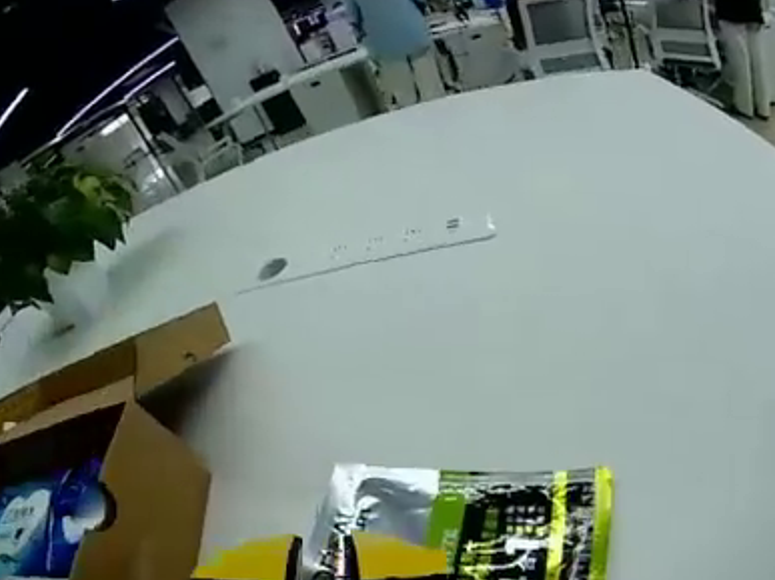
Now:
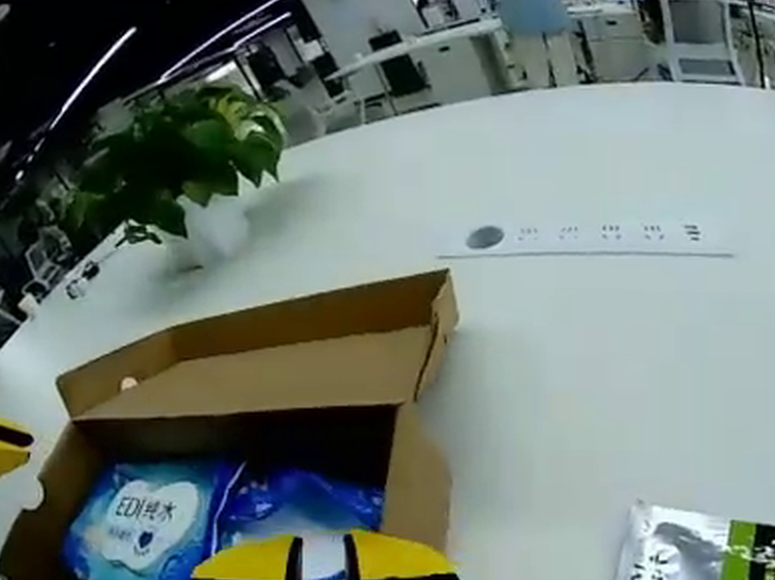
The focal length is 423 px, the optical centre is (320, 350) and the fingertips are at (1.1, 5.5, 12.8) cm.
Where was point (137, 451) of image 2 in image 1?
[13, 475]
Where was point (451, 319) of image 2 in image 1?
[218, 340]
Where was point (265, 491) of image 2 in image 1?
[82, 483]
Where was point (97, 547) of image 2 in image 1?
out of view
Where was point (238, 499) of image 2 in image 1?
[68, 492]
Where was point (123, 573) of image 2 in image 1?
[8, 564]
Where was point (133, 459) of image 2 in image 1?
[12, 482]
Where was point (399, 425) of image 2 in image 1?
[122, 420]
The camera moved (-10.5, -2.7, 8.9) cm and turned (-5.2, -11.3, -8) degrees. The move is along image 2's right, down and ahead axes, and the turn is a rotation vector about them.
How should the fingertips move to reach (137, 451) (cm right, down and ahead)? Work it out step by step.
In image 1: (13, 475)
Lens distortion: too large to triangulate
Estimated depth ≈ 30.4 cm
Right of the camera ≈ -14.4 cm
Down from the camera ≈ 7.9 cm
From the fingertips = (right, down, depth) − fingertips = (-14.4, 7.9, 30.4) − (1.1, 5.5, 12.8) = (-15.5, 2.4, 17.6) cm
Would closing now pinch that exact spot? no
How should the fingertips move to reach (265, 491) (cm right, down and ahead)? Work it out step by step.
In image 1: (82, 483)
Lens distortion: too large to triangulate
Estimated depth ≈ 21.9 cm
Right of the camera ≈ -3.0 cm
Down from the camera ≈ 7.6 cm
From the fingertips = (right, down, depth) − fingertips = (-3.0, 7.6, 21.9) − (1.1, 5.5, 12.8) = (-4.1, 2.1, 9.1) cm
Would closing now pinch that exact spot? no
